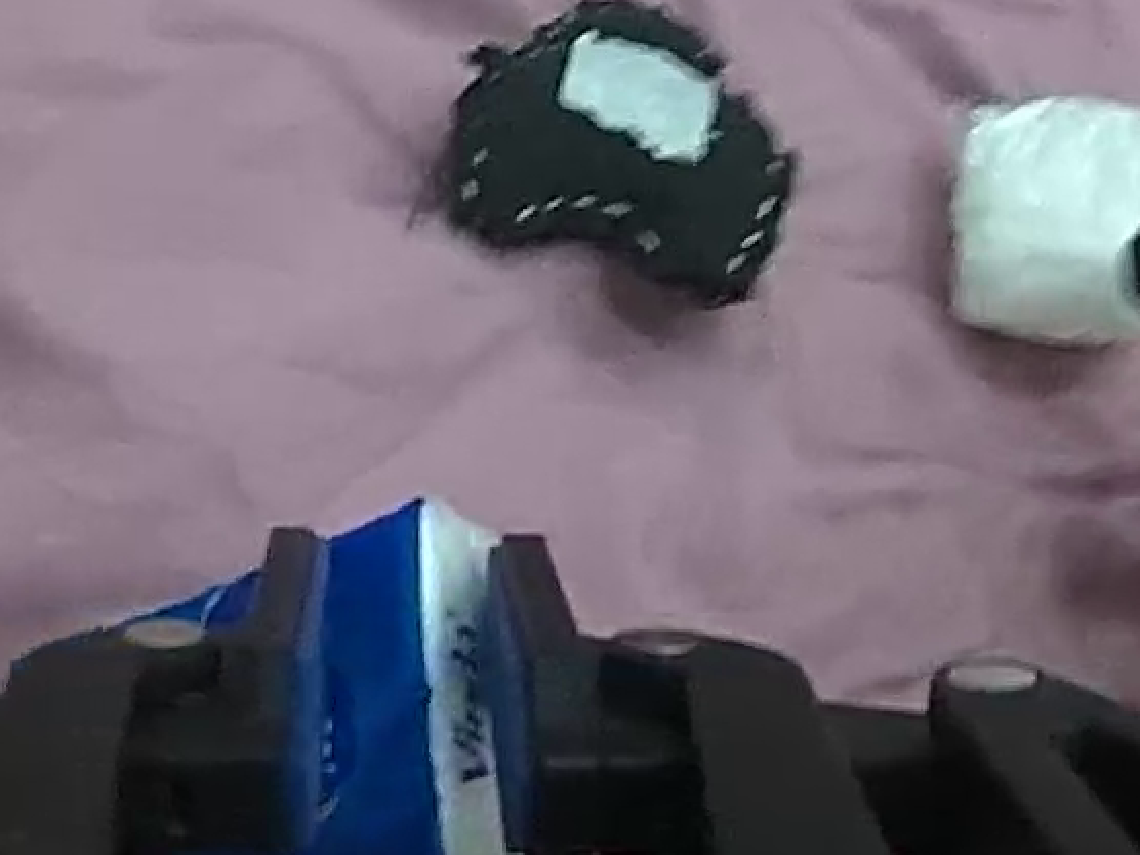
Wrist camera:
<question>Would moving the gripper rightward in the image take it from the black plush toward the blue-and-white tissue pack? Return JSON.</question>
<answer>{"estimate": "no"}</answer>
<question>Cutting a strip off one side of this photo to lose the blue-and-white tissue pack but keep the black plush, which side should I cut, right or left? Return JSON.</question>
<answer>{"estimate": "left"}</answer>
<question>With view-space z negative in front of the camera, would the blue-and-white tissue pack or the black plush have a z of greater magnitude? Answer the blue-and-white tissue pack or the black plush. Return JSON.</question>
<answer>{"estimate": "the black plush"}</answer>
